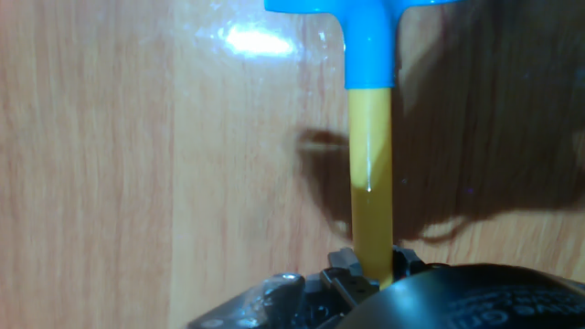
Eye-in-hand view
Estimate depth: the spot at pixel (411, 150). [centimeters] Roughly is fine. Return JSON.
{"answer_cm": 23}
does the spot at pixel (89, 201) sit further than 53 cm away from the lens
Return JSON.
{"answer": false}
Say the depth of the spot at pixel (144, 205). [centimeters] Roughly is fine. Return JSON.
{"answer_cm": 26}
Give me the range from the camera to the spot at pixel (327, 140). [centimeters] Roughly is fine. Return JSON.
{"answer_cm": 24}
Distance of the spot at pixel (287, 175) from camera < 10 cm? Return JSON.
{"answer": false}
